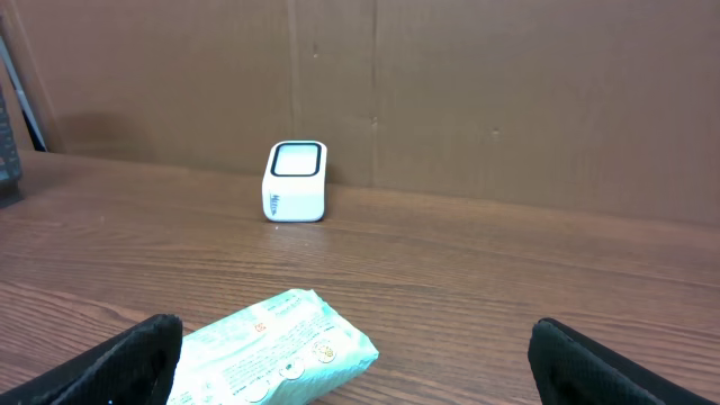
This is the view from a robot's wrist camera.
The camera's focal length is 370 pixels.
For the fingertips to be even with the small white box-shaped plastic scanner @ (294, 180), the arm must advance 41 centimeters.
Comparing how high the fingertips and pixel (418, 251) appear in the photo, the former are lower.
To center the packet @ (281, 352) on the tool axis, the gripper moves 4 centimeters to the left and 8 centimeters down.
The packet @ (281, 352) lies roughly 11 centimeters from the fingertips.
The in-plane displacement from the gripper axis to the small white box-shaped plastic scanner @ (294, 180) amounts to 9 centimeters to the left and 12 centimeters down.
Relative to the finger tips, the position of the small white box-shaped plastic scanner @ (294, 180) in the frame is higher.
